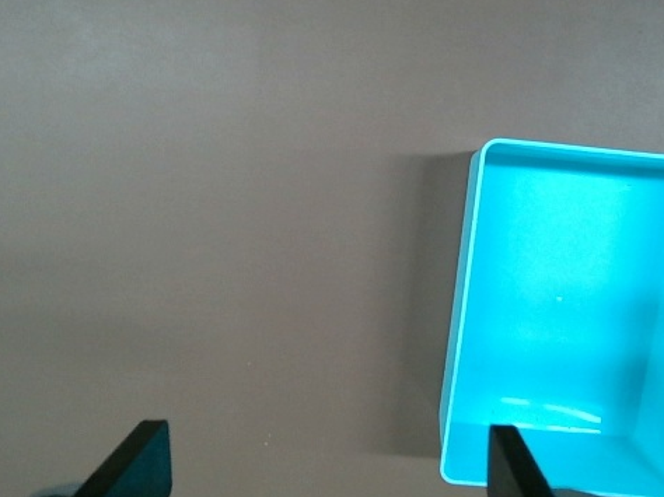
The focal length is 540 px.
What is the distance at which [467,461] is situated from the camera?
0.533 metres

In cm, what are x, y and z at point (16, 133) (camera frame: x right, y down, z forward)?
(-32.4, -11.8, 57.5)

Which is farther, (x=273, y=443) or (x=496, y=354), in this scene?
(x=273, y=443)

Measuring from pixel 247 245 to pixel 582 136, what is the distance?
14.27 inches

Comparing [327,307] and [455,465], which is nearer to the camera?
[455,465]

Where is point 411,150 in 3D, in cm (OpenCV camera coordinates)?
(8.1, -10.0, 54.6)

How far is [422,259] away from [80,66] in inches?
15.69

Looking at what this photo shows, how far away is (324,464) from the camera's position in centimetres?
62.0

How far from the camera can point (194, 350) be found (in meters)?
0.605

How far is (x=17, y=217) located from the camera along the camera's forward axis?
1.942 ft

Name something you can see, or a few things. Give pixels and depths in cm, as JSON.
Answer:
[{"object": "turquoise bin", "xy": [619, 156], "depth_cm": 44.6}]

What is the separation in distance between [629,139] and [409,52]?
0.240 metres

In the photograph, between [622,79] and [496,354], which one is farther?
[496,354]

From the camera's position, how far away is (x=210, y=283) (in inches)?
23.20

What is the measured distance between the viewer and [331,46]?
533 millimetres

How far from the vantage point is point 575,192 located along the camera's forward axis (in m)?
0.541

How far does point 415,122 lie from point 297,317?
0.785 feet

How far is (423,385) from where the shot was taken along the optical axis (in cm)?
59.3
